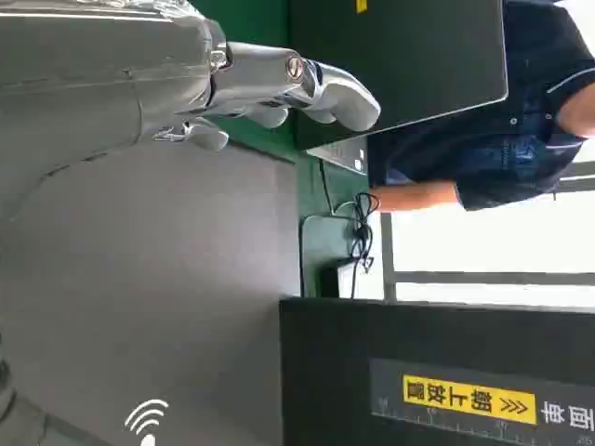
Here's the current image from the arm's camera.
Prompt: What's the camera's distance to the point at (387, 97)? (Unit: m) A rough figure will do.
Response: About 0.38 meters.

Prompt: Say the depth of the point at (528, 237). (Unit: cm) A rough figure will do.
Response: About 182 centimeters.

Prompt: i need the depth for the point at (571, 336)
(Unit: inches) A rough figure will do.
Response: About 10 inches.

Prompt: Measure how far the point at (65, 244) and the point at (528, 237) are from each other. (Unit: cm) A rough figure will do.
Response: About 199 centimeters.

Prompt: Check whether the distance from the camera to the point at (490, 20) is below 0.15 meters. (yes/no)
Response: No.

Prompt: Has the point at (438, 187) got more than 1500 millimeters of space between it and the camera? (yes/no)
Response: No.

